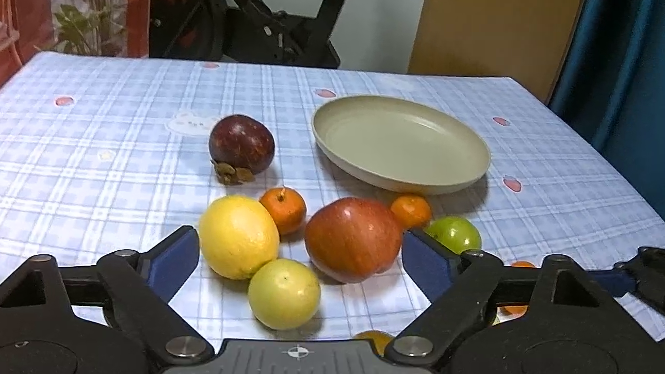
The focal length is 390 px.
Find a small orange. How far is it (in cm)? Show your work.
Location: (284, 203)
Opposite edges: (273, 187), (299, 227)
Span in the image = √((299 − 273)² + (227 − 187)²) = 48 px
Real span ≈ 3.7 cm
Depth = focal length × real span ÷ span in the image = 390 × 3.7 ÷ 48 = 30.1 cm
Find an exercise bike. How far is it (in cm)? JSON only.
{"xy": [207, 12], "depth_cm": 122.3}
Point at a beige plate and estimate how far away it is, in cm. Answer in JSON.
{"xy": [399, 145], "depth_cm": 42.2}
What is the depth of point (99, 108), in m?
0.428
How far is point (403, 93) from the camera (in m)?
0.552
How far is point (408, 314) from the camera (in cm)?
25.1
